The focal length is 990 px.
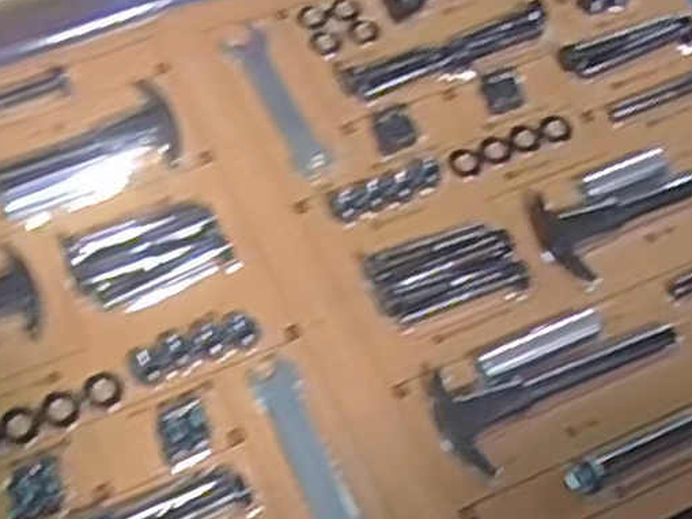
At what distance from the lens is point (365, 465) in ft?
1.538

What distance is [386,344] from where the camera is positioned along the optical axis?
50.3 centimetres

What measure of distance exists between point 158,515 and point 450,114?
28.6 cm

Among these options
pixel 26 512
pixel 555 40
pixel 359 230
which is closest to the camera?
pixel 26 512

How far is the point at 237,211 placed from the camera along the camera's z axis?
21.27 inches

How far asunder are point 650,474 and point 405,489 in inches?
4.79

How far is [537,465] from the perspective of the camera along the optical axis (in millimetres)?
474

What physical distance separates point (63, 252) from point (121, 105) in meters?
0.106

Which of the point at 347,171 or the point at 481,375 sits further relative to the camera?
the point at 347,171

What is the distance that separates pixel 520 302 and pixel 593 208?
0.244 feet

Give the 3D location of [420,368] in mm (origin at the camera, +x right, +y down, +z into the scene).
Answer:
(38, 56, 500)

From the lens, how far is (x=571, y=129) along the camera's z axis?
0.589 m

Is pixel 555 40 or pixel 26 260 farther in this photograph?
pixel 555 40

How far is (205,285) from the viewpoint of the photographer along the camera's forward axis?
515 mm

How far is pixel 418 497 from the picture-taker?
46.1 centimetres

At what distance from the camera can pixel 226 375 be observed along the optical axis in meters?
0.492

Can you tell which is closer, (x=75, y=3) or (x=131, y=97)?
(x=131, y=97)

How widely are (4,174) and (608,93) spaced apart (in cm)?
35.7

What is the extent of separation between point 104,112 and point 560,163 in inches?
10.52

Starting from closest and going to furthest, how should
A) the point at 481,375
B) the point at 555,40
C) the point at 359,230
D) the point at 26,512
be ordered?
the point at 26,512 → the point at 481,375 → the point at 359,230 → the point at 555,40

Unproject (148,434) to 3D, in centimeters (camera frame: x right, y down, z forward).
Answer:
(-9.6, 8.5, 47.7)

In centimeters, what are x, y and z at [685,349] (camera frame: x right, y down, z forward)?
(17.5, 4.7, 51.3)

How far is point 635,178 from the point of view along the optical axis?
561 mm
